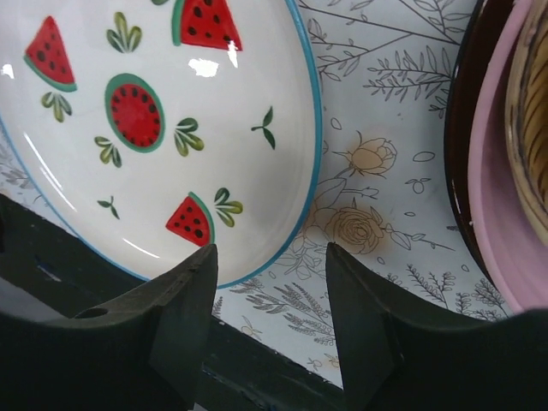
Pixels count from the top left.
What depth would a depth sensor at the camera report for the surface at (57,207) in millimeters?
224
Which of the surface at (153,363) and the surface at (290,145) is the camera farther from?
surface at (290,145)
What's the depth of the surface at (364,306) in this frame in millimeters?
84
In this image, which is closer: the surface at (302,354) or the surface at (394,317)?
surface at (394,317)
What's the depth to the surface at (49,231) in millimeters?
282
